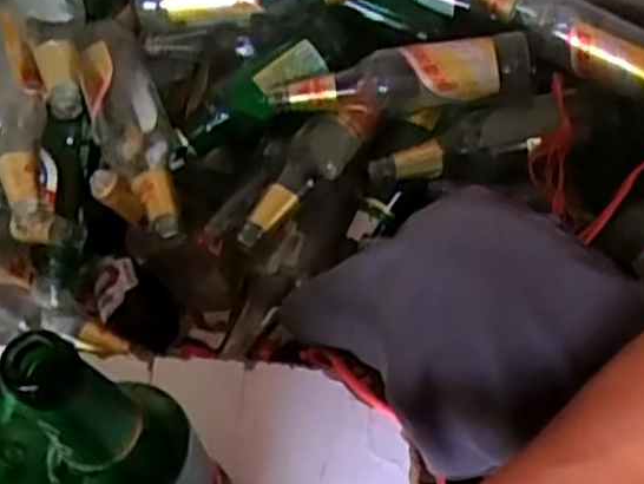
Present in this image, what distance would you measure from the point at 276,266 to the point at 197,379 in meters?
0.269

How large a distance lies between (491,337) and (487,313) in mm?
11

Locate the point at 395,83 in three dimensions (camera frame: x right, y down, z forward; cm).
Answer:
(7.3, -15.5, 79.6)

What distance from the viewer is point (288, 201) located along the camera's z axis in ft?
2.523

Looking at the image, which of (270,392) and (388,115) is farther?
(388,115)

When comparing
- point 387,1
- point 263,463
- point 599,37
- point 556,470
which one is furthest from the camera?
point 387,1

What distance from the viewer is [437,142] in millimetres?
790

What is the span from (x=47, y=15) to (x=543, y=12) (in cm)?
48.9

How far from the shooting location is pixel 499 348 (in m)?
0.399

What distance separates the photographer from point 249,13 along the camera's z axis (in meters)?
0.824

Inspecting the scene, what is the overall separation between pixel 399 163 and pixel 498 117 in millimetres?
107

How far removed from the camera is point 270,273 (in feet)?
2.827

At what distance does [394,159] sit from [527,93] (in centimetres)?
14.8

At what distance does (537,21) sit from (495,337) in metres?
0.532

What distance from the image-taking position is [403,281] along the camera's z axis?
42.2cm

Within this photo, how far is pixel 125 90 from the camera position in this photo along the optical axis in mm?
831

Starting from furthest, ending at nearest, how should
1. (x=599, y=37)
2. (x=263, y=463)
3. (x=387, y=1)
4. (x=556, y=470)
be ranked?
(x=387, y=1)
(x=599, y=37)
(x=263, y=463)
(x=556, y=470)

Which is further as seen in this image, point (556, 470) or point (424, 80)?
point (424, 80)

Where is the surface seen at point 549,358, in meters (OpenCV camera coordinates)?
(0.110, 0.056, 0.395)

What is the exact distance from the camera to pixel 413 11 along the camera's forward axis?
867 mm

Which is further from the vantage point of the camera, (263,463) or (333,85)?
(333,85)

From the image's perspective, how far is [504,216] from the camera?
1.368 ft

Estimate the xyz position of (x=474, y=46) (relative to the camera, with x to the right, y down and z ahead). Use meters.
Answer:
(0.145, -0.185, 0.764)
